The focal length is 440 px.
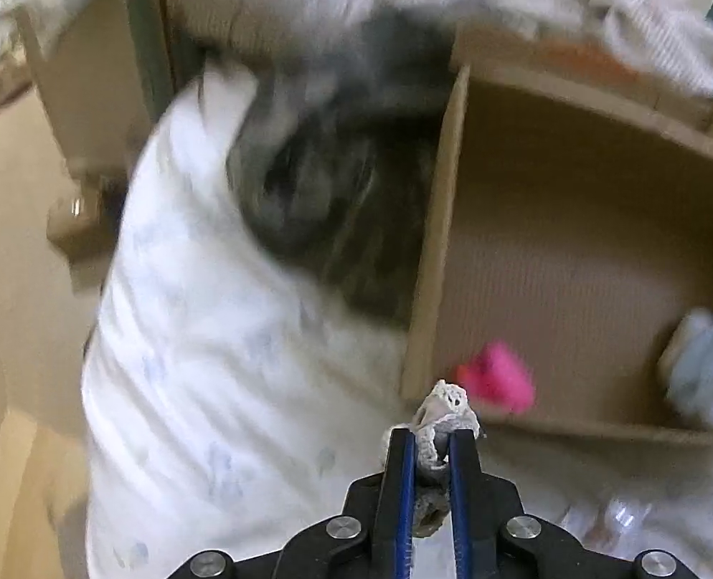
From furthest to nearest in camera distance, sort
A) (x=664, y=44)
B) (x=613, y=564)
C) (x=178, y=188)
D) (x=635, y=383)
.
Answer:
(x=664, y=44), (x=178, y=188), (x=635, y=383), (x=613, y=564)

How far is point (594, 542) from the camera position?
20.2 cm

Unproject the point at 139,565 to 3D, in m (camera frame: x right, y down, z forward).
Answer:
(-0.130, 0.147, 0.191)

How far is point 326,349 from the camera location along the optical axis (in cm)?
27.5

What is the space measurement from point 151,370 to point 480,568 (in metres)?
0.250

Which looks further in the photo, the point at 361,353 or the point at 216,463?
the point at 361,353

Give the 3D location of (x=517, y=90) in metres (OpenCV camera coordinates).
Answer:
(0.087, -0.116, 0.223)

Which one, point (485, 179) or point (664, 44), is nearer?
point (485, 179)

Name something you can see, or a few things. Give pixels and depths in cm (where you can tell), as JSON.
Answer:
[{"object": "pink soft toy", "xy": [497, 375], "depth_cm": 23.7}, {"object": "small cream lace cloth", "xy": [445, 411]}, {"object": "dark camouflage garment", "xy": [328, 196], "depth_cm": 29.0}, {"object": "clear-wrapped toy", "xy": [622, 515]}, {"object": "cardboard box", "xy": [443, 211], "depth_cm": 19.9}]

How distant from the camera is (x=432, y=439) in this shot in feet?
0.372

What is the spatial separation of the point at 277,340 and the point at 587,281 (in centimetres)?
22.1

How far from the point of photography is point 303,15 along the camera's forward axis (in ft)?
1.250

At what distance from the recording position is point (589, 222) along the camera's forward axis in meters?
0.307

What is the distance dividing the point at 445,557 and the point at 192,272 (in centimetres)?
25.0

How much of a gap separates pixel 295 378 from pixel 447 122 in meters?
0.174

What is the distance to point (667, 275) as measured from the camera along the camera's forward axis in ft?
0.959

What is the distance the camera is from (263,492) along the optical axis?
225 millimetres

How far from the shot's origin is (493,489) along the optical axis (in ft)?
0.284
